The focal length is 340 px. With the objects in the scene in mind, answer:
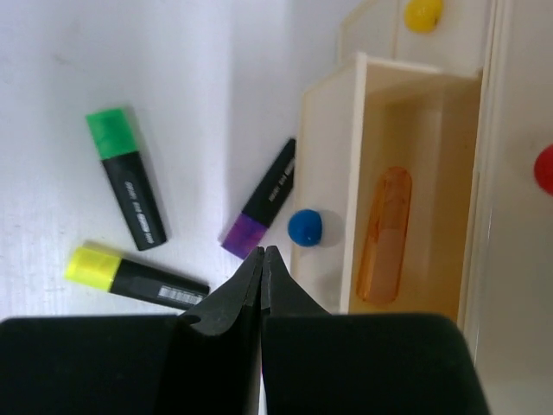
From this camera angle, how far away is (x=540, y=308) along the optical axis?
0.377 feet

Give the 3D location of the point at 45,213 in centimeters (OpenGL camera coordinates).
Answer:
(-17.2, -0.2, -24.9)

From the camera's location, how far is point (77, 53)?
0.241 m

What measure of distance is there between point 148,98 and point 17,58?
87mm

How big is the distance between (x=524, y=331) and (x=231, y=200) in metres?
0.210

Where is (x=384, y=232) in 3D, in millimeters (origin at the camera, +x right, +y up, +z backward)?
(63, -13, -204)

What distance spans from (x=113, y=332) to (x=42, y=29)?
285mm

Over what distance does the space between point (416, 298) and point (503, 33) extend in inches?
5.75

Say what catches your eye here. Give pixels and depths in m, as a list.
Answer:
- orange highlighter [385, 235]: 0.204 m
- pulled-out drawer [324, 172]: 0.163 m

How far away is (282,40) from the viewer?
27.4 centimetres

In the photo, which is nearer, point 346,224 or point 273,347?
point 273,347

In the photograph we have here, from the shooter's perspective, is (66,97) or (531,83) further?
(66,97)

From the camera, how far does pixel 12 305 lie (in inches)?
9.90

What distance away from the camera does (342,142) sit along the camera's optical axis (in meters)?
0.141

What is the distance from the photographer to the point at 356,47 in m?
0.250

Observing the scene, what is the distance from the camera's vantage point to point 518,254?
123mm

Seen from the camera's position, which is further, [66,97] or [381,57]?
[66,97]

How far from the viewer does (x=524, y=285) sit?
12.0 cm
